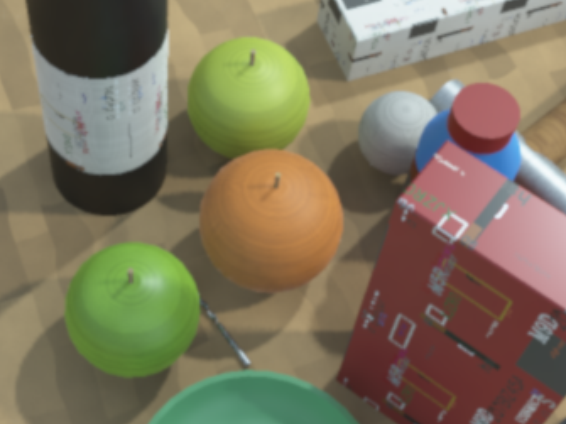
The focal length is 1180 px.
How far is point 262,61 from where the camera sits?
583mm

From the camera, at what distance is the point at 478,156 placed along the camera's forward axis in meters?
0.531

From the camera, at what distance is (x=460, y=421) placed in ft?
1.675

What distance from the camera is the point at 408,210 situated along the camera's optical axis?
0.420 m

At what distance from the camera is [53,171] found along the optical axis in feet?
1.943

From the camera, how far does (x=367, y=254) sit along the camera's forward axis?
600 mm

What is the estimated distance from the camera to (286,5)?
0.678m

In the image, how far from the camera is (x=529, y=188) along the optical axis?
0.603 metres

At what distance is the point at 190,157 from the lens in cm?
62.0

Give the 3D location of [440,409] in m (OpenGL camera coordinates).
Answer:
(0.068, -0.086, -0.515)
